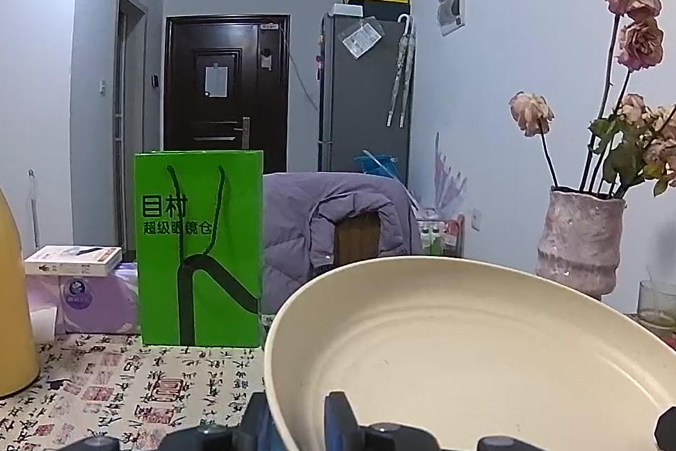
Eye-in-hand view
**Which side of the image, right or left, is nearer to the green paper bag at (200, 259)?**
left

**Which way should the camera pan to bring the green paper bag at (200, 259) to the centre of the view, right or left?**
left

